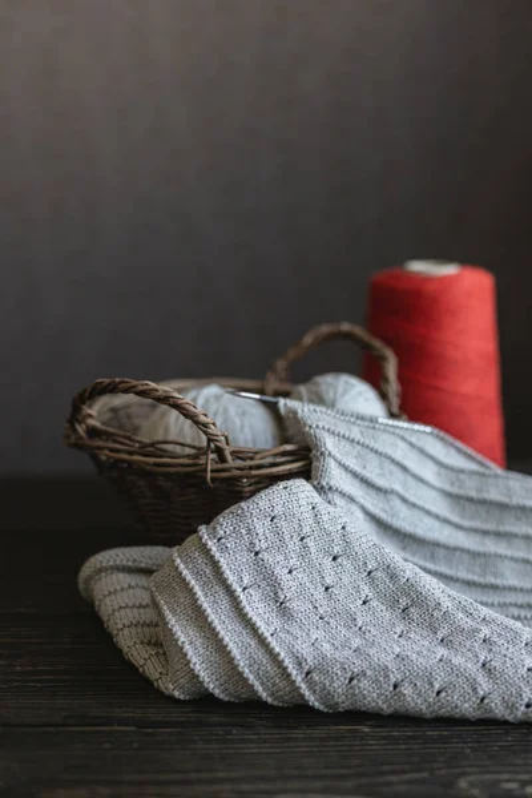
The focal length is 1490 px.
Q: In the real world, how wide is the yarn cone spool, in cm? Just the number.
A: 12.9
Q: What depth does the camera see the yarn cone spool at, in cm? Just the number.
A: 139.5
Q: The wicker basket near (206, 466) from the yarn cone spool near (442, 349), distance, in cm? Just the number.
A: 41.8
Q: How long is it, the grey yarn ball near (225, 416), in cm? Just the number.
A: 10.4
Q: depth from camera for the grey yarn ball near (225, 416)
Use cm. Just the number.
A: 115.8
Q: Using depth, how far is the basket handle near (146, 393) from the grey yarn ball near (225, 416), in cm? Just the number.
A: 14.2
Q: Along whichever side is longest, how long is the yarn cone spool, in cm? Just the number.
A: 20.7
